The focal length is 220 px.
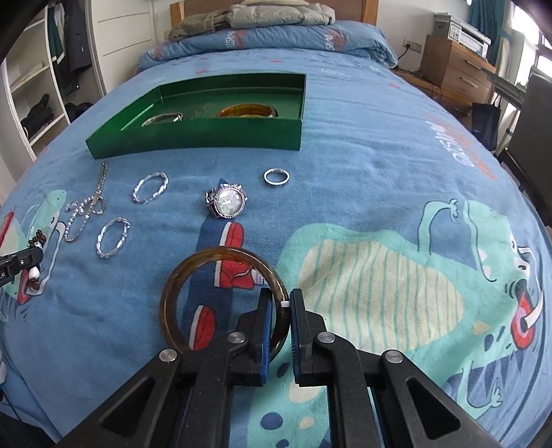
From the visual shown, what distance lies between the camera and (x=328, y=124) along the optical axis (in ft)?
0.84

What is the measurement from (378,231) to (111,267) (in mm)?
205

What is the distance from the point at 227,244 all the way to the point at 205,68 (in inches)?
27.89

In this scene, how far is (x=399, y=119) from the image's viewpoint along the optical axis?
0.29 metres

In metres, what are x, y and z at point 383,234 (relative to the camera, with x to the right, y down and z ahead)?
(0.076, 0.006, 0.143)

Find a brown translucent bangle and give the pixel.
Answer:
(218,256)

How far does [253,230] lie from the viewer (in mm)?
152

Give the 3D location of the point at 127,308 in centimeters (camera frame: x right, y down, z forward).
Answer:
(-10.2, 5.6, 11.7)

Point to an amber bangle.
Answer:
(247, 111)

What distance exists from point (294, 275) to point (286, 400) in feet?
0.25

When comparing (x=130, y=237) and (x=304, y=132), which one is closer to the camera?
(x=130, y=237)

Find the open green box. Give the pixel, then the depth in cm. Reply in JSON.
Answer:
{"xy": [193, 139], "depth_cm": 21.1}

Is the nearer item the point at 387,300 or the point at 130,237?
the point at 387,300

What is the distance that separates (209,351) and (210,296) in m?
0.06

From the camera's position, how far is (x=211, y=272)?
0.442 feet

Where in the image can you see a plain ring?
(265, 177)

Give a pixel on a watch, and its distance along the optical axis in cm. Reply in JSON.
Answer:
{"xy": [225, 200], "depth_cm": 15.9}

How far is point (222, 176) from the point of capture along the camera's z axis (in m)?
0.19

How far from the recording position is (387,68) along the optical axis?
91.4 cm

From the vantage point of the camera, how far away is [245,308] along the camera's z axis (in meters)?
0.12

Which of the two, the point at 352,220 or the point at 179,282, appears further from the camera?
the point at 352,220

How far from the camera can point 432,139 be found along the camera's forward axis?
0.26 m
